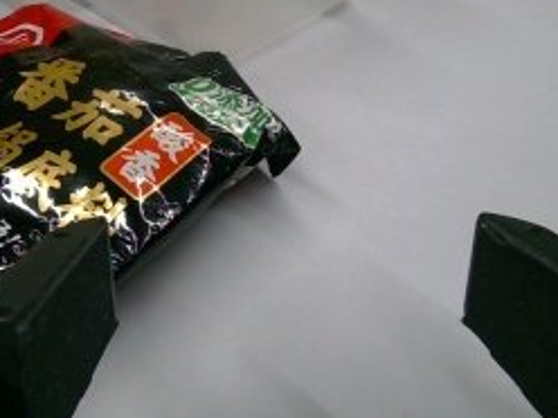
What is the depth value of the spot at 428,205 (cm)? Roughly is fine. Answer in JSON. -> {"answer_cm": 19}
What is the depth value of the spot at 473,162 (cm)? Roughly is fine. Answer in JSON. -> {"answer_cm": 21}
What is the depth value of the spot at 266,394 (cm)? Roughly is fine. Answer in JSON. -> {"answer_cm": 14}
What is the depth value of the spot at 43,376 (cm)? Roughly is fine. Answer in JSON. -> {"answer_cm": 7}
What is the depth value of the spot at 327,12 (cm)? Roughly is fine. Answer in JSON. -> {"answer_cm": 29}
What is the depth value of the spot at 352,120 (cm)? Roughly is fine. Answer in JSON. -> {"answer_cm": 22}
